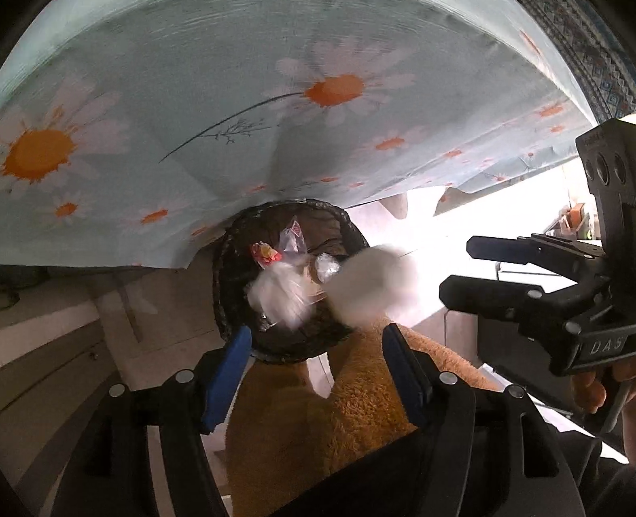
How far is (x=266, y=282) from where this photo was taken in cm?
38.8

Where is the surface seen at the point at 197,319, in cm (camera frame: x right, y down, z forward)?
(-42.2, 20.9, 78.2)

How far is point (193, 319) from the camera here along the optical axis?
0.78 metres

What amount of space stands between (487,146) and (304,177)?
0.22 metres

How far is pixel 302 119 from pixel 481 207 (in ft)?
4.78

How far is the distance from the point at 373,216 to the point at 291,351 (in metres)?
0.76

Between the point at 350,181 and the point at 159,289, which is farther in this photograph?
the point at 159,289

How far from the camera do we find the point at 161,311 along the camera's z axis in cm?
74.4

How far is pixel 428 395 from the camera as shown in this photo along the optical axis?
0.221ft

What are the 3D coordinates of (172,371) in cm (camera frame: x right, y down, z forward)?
(-54.3, 41.6, 75.1)

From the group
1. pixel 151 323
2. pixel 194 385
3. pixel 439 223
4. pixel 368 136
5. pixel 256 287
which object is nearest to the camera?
pixel 194 385

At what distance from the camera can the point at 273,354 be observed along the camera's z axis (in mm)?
345

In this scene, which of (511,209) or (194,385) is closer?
(194,385)

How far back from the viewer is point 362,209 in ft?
3.24

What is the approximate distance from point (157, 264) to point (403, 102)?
13.58 inches

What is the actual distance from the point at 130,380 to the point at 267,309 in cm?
81.7

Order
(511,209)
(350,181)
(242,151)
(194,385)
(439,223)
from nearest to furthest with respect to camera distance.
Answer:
(194,385)
(242,151)
(350,181)
(439,223)
(511,209)

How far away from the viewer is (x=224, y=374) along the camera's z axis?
3.24 inches

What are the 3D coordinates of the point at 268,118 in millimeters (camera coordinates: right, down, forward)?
(-20, -56, 88)

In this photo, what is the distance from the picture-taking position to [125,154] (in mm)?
64

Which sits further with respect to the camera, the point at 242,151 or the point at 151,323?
the point at 151,323

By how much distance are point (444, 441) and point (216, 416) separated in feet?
0.23

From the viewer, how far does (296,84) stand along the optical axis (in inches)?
2.67
